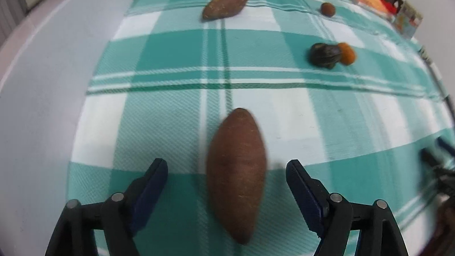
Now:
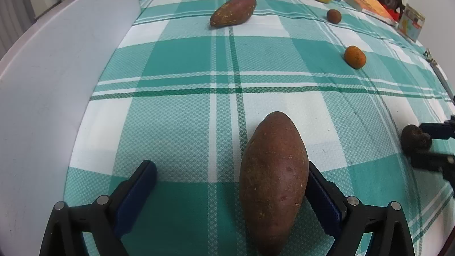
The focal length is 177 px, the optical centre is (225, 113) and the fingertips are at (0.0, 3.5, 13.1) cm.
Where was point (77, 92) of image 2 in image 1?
[73, 88]
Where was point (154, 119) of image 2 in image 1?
[149, 114]
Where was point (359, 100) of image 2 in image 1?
[344, 98]
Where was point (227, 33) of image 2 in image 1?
[219, 25]
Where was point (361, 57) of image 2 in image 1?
[350, 55]
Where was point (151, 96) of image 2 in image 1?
[145, 91]
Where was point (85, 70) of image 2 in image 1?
[80, 66]
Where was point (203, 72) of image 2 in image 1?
[194, 67]
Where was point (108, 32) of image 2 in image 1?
[102, 25]
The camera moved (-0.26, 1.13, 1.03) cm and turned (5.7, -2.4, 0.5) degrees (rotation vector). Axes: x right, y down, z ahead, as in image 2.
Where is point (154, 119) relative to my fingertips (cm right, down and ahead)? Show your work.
Same point in image 1: (149, 114)
Lens distortion: small
Without the rotation = (149, 114) rotated by (-5.7, 2.4, -0.5) degrees = (157, 132)
Parallax in y = 132 - 119 = 13 px
Pixels from centre = 132 - 113 = 19 px
Depth = (focal length * move down - pixels from centre * move ahead) / parallax = (177 * 1.13 - 19 * 1.03) / 13 = (200.01 - 19.57) / 13 = 180.44 / 13 = 13.9 cm
Right of the camera ≈ -5.9 cm
Down from the camera ≈ 0.5 cm
Offset = (right, down, depth) - fingertips = (-5.9, 0.5, 13.9) - (0.0, 3.5, 13.1) = (-5.9, -3.0, 0.8) cm
If I closed now, would that point be between the fingertips? no
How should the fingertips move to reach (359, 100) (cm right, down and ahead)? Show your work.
Same point in image 1: (344, 98)
Lens distortion: large, but it mostly cancels out here
Without the rotation = (344, 98) rotated by (-5.7, 2.4, -0.5) degrees = (355, 114)
Parallax in y = 114 - 100 = 14 px
Pixels from centre = 114 - 113 = 1 px
Depth = (focal length * move down - pixels from centre * move ahead) / parallax = (177 * 1.13 - 1 * 1.03) / 14 = (200.01 - 1.03) / 14 = 198.98 / 14 = 14.2 cm
Right of the camera ≈ 13.6 cm
Down from the camera ≈ -1.4 cm
Offset = (right, down, depth) - fingertips = (13.6, -1.4, 14.2) - (0.0, 3.5, 13.1) = (13.6, -4.9, 1.1) cm
If I closed now, would that point be between the fingertips? no
